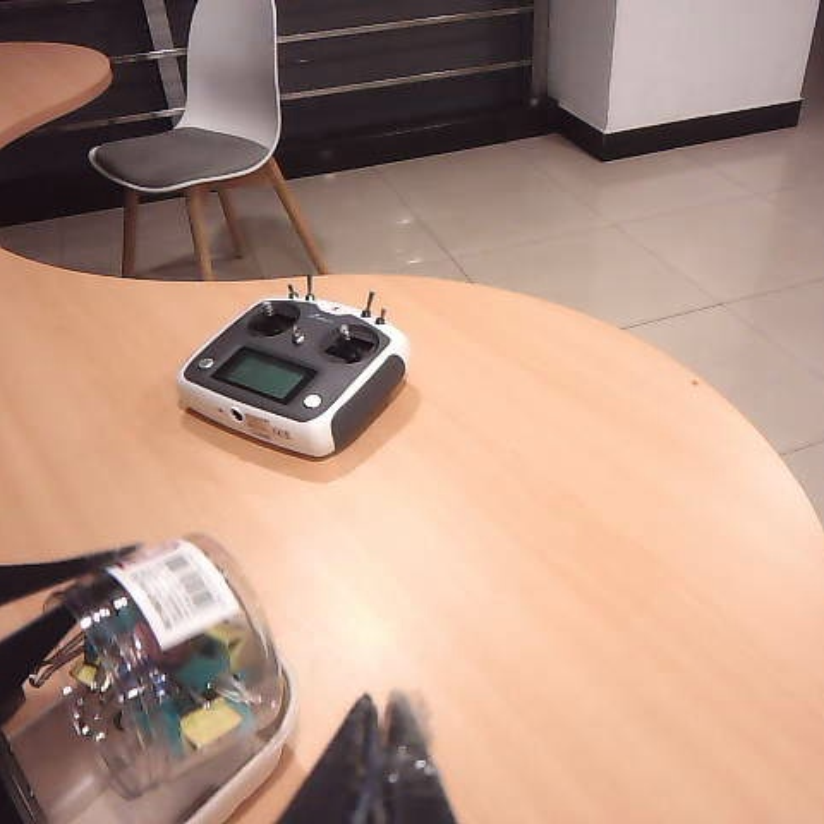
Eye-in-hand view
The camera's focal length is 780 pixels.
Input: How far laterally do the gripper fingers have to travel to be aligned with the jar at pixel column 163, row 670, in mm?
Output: Left by 114 millimetres
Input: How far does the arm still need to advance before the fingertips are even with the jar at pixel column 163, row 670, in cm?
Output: 15.9 centimetres
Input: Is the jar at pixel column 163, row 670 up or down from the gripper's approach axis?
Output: Down
